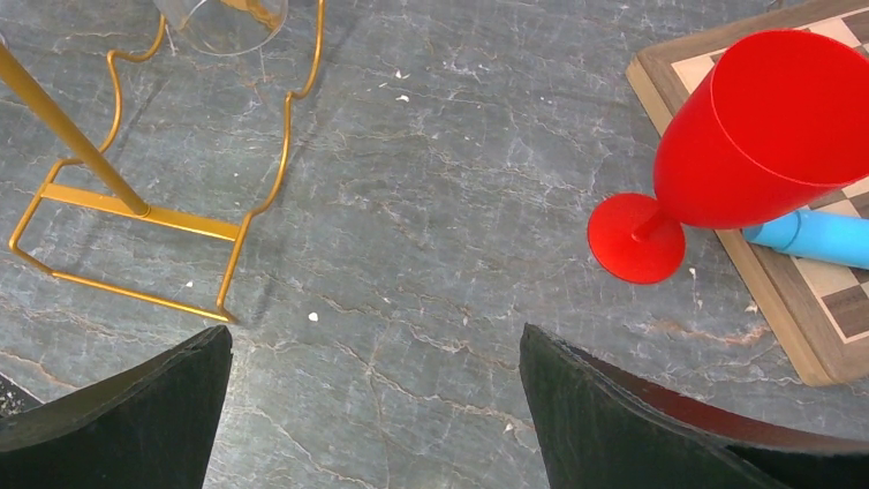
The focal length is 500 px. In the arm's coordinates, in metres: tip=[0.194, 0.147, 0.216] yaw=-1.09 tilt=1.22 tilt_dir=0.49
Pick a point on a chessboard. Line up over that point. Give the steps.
Chessboard: at (809, 293)
Spot straight below the gripper: (381, 401)
Offset right in the picture ≈ 0.298 m
Offset up in the picture ≈ 0.070 m
Picture right, in the arm's axes = (cos(yaw), sin(yaw)) = (cos(-1.09), sin(-1.09)) = (0.462, -0.887)
Picture up, in the arm's axes = (-sin(yaw), cos(yaw)) = (0.887, 0.462)
Move = offset right × picture right + offset up × picture up = 0.298 × (0.462, -0.887) + 0.070 × (0.887, 0.462) = (0.200, -0.232) m
Goal = tip + move = (0.194, 0.147) + (0.200, -0.232) = (0.394, -0.085) m
Distance to move = √(0.200² + (-0.232)²) = 0.306 m
Lined up to begin with (within 0.02 m)? 0.306 ≥ 0.02, so no
